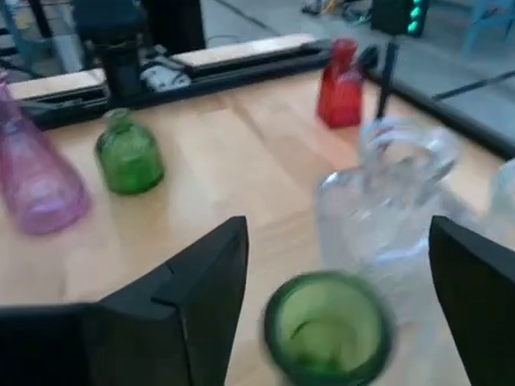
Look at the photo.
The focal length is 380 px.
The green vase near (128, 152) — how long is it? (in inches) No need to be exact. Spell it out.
Four inches.
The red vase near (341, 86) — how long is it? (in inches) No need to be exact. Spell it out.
Four inches.
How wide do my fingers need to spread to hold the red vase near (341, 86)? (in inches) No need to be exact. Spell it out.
Two inches.
